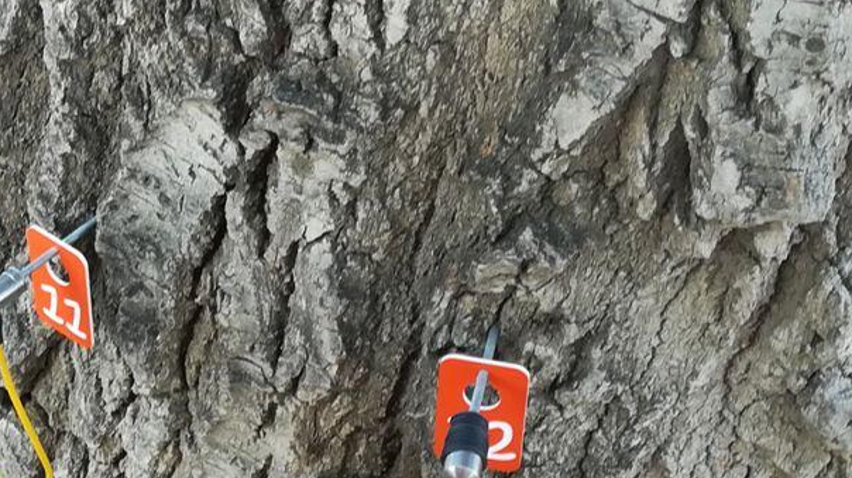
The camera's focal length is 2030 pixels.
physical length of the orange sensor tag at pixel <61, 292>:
65 mm.
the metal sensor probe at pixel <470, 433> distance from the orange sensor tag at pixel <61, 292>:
227 mm.
